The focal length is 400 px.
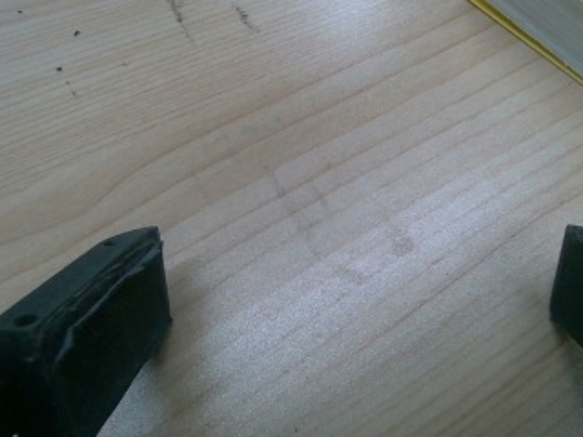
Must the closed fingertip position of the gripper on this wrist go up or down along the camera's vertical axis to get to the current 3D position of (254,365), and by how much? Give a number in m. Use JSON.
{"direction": "down", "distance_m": 0.027}

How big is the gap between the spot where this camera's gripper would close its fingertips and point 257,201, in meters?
0.029

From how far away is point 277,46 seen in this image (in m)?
0.138

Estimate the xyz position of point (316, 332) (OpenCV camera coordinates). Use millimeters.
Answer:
(6, 28, 97)

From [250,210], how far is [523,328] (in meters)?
0.077

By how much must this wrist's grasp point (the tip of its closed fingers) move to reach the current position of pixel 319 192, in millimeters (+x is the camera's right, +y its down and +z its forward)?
(-9, -15, 0)

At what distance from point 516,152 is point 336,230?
0.061 meters

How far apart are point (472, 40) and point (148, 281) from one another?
0.131m

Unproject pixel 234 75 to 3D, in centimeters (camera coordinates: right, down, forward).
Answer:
(-1.9, -4.8, 13.3)

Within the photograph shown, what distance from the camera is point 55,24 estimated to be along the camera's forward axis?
149 mm

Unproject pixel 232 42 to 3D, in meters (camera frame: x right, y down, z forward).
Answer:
(-0.021, -0.062, 0.140)

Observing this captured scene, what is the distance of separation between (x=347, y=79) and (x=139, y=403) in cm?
11.0

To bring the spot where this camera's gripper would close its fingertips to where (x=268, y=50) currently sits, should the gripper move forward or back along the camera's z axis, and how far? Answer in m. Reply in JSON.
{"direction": "forward", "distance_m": 0.025}

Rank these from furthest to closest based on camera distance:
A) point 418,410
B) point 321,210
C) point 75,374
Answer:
point 321,210 > point 418,410 > point 75,374

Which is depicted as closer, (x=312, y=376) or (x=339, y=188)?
(x=312, y=376)

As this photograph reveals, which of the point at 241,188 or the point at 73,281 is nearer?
the point at 73,281

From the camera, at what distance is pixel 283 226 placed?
109mm

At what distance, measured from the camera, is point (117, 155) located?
4.81 inches

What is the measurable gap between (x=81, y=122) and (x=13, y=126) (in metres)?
0.021

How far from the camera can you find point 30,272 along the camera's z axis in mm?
108

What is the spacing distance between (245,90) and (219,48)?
0.022 metres

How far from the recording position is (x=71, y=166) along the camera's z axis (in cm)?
12.2

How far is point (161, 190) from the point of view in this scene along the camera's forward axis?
4.57 inches

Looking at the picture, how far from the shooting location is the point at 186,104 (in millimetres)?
129

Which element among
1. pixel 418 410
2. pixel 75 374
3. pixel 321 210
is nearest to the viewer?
pixel 75 374

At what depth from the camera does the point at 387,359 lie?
0.093m

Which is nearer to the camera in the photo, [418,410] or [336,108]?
[418,410]
